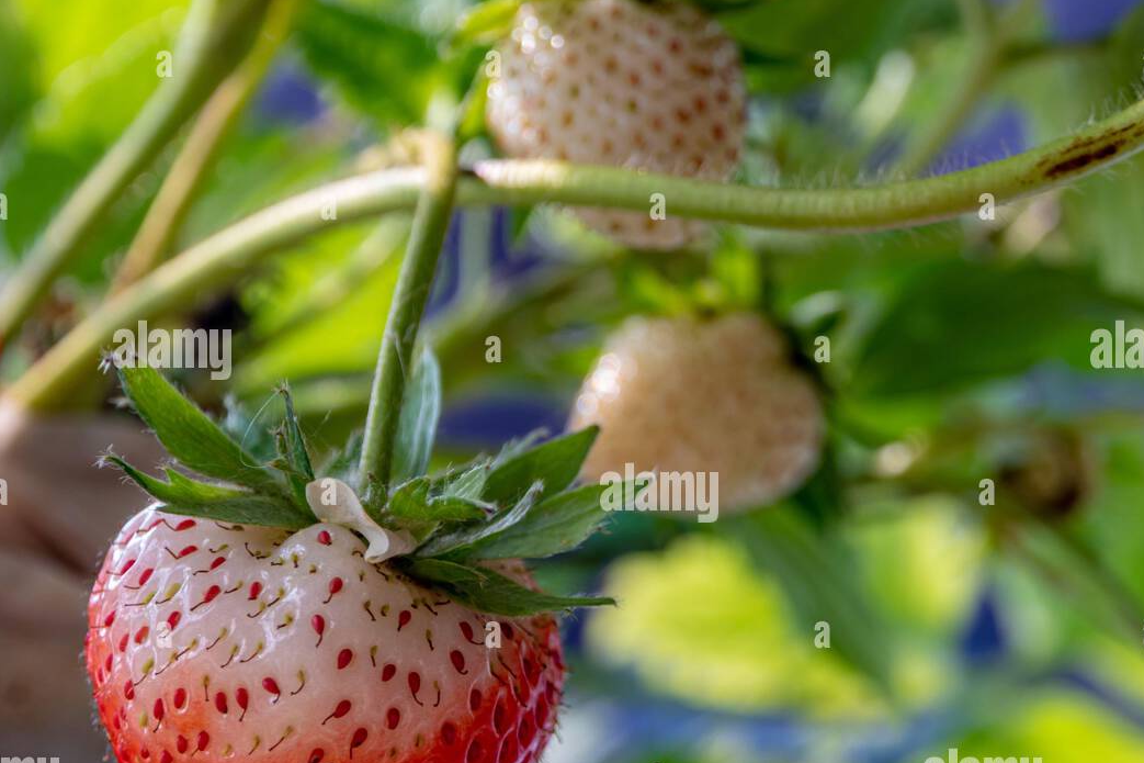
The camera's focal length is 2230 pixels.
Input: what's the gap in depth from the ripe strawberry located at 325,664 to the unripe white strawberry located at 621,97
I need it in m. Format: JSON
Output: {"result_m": 0.025}
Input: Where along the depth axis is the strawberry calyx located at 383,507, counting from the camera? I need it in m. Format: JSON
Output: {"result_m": 0.169}
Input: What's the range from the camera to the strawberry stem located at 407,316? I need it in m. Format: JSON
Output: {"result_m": 0.168}
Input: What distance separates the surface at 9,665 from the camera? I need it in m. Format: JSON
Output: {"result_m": 0.254}
